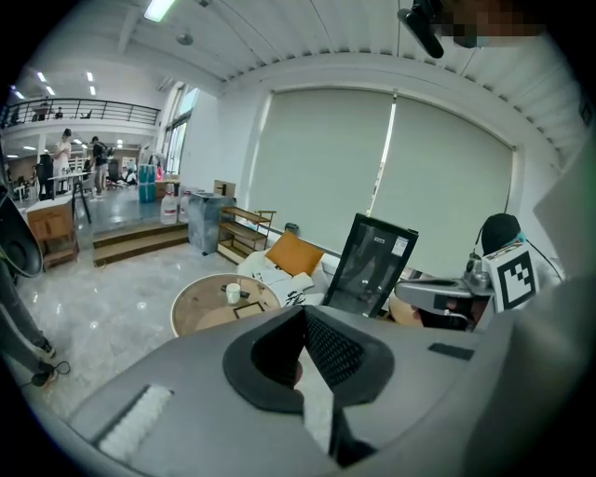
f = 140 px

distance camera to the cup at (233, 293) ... 2.2 feet
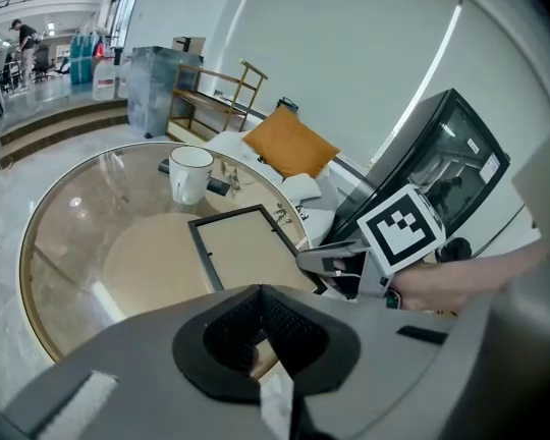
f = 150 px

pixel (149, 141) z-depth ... 3.3 feet
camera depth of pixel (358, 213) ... 2.1 feet
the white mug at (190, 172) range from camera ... 0.7 feet
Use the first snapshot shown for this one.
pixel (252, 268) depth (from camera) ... 4.4 feet
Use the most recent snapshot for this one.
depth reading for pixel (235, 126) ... 3.8 feet
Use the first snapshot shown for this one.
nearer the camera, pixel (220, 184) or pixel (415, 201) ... Pixel (415, 201)
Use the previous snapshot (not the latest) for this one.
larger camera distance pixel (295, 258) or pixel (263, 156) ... Pixel (263, 156)
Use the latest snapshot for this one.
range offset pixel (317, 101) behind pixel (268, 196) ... 2.0 feet
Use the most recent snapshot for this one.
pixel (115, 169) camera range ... 0.9 feet
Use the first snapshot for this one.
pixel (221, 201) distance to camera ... 5.6 feet
